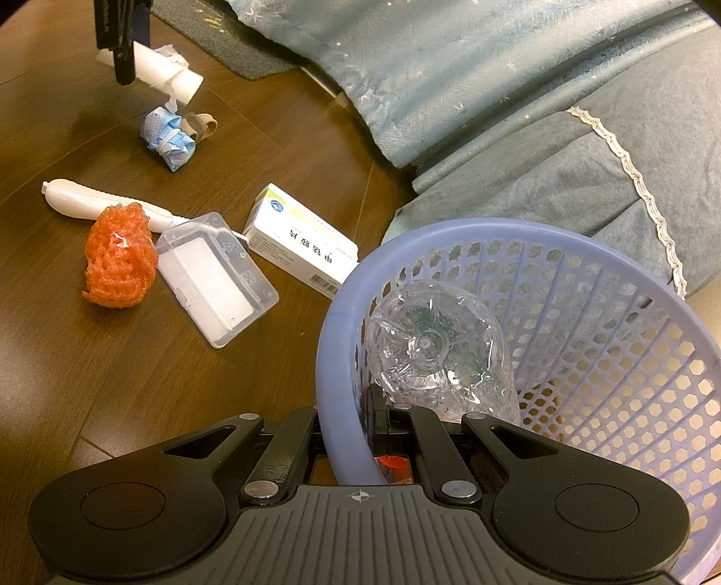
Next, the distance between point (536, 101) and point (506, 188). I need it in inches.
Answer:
10.0
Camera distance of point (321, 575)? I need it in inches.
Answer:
1.5
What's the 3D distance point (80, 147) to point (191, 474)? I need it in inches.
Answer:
10.6
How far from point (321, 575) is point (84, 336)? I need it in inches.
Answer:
7.0
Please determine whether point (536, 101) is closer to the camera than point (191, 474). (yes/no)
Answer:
no
